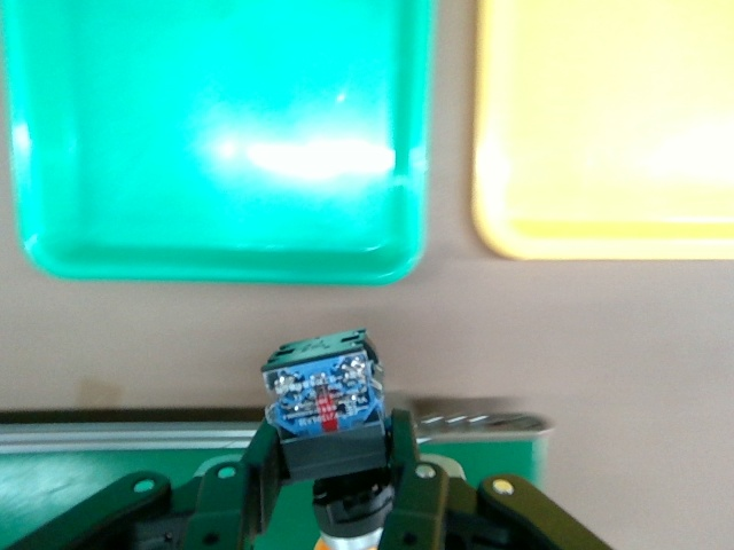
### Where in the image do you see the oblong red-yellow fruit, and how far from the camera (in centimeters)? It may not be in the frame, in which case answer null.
null

### How far is the yellow tray seen at x=608, y=125 from me, looking through this camera (centimeters)? It may not be in the frame, in which case answer null.
31.2

### Measure the straight-line distance from point x=608, y=485 to point x=266, y=497. Answer in centimeters.
33.8

